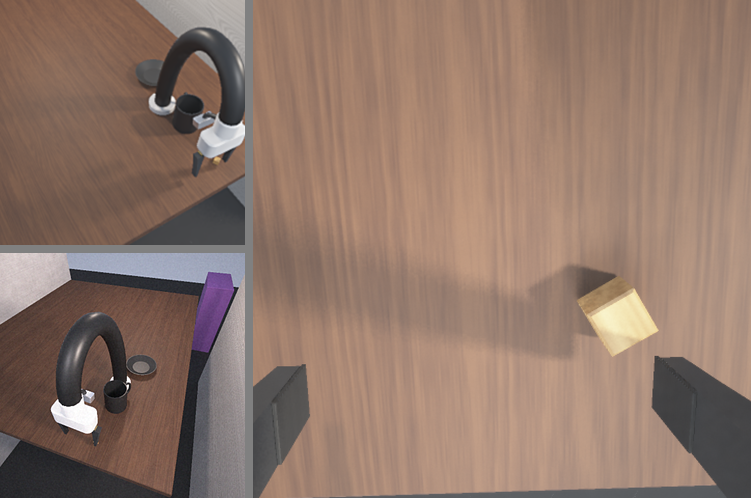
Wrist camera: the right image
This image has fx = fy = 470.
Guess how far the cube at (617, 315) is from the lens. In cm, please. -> 14.8 centimetres
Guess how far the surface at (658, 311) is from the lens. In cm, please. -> 16.6 centimetres
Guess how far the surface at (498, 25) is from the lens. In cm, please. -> 14.5 centimetres
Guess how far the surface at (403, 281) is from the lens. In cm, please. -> 15.9 centimetres
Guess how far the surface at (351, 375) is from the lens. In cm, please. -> 16.4 centimetres
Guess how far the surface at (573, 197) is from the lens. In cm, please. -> 15.6 centimetres
